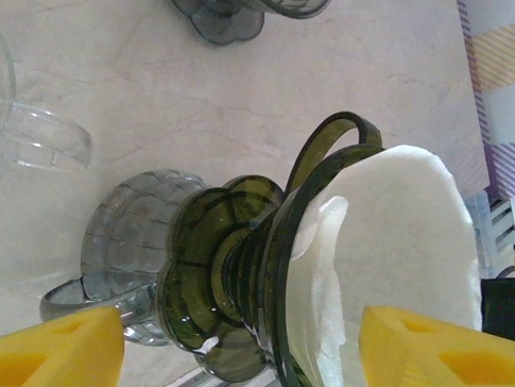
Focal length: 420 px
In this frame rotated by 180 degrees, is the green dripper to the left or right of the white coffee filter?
right
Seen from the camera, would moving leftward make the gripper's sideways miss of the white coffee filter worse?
yes
